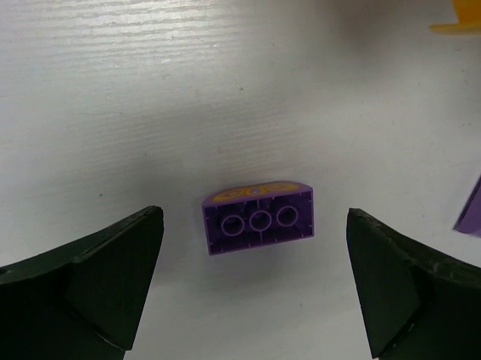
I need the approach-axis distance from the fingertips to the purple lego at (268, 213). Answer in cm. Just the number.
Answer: 2.5
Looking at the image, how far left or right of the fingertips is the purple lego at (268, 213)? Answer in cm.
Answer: 0.7 right
